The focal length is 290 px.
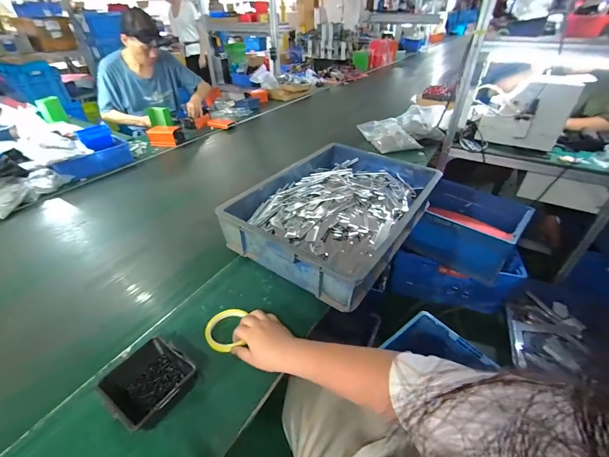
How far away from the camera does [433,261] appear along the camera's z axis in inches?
62.55

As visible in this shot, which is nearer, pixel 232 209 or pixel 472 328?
pixel 232 209

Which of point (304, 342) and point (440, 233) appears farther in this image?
point (440, 233)

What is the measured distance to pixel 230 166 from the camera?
226.1 centimetres

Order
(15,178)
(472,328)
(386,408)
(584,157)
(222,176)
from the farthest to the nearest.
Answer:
(222,176) → (472,328) → (584,157) → (15,178) → (386,408)

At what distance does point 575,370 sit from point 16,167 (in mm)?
2345

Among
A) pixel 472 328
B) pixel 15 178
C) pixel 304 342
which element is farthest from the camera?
pixel 472 328

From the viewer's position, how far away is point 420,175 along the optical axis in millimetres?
963

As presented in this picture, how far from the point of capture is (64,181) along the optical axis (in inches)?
43.69

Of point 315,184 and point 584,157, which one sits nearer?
point 315,184

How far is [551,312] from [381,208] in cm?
133.6

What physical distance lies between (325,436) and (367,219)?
513mm

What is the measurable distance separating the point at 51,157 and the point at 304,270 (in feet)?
3.670

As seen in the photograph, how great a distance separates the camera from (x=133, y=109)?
1764 millimetres

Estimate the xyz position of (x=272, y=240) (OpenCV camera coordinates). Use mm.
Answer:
(-71, 28, 658)

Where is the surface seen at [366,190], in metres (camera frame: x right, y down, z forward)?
(0.194, -0.118, 0.902)

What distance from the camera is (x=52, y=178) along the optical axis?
109.3 centimetres

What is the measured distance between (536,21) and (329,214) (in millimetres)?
1313

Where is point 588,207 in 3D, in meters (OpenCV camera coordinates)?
(1.312, -0.097, 1.342)

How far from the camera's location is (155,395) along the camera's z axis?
1.646ft

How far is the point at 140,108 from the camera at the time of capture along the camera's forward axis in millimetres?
1792

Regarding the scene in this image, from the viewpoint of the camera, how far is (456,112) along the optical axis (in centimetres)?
141.0

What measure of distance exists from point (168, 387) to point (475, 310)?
1.553 meters
